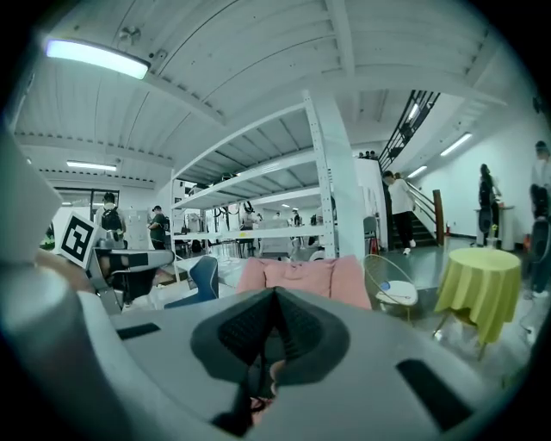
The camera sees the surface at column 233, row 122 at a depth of 5.5 ft.
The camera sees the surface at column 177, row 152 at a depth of 7.6 ft.
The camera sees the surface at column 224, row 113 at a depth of 5.4 ft.
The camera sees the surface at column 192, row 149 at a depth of 7.6 ft.
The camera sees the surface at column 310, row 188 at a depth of 4.3 ft.
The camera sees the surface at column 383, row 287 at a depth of 2.6 ft.
